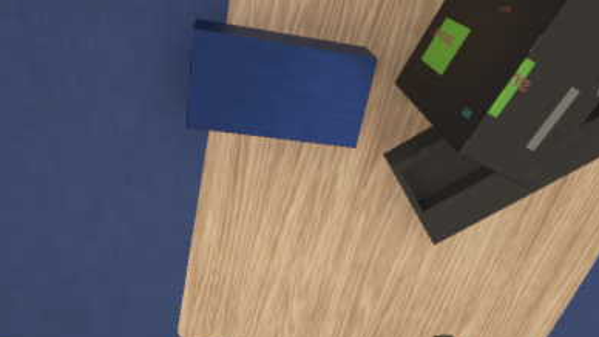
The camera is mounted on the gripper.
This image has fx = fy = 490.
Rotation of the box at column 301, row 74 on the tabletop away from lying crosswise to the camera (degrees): 10
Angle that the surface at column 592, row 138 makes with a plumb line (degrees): 90
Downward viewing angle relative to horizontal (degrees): 63
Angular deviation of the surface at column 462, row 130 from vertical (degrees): 0
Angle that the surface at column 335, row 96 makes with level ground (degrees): 0
